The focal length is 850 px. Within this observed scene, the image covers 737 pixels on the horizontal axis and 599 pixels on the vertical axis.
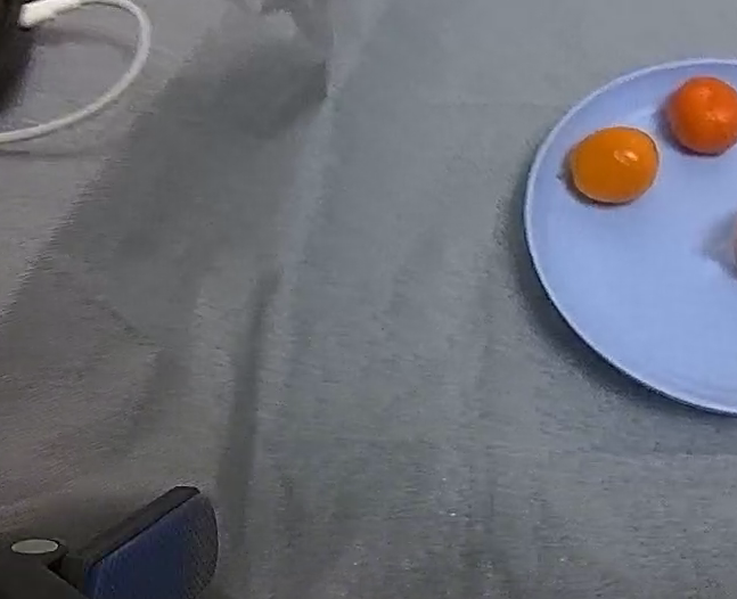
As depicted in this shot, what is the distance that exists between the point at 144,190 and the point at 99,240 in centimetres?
3.2

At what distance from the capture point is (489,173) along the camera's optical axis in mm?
405

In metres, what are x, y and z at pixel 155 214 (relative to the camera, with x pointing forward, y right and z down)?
(0.315, -0.082, -0.032)

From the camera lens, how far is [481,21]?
470 millimetres

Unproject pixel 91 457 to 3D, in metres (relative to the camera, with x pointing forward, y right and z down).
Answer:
(0.264, -0.092, 0.051)

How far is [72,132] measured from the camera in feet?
0.911

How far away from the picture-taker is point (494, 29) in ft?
1.524

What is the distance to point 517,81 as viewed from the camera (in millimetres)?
437

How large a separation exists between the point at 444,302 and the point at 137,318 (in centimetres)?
13.7

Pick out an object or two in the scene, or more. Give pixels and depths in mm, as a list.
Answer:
- blue plate (643,318): 342 mm

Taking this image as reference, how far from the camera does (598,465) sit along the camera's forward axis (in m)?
0.315

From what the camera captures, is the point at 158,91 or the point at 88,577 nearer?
the point at 88,577

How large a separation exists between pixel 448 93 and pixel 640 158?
0.124 meters

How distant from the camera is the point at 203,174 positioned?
1.137 feet

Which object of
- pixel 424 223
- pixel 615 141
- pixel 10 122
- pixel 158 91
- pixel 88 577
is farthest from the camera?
pixel 424 223

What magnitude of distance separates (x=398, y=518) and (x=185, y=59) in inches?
7.79

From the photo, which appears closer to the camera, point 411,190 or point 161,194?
point 161,194

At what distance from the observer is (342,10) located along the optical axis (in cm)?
47.6
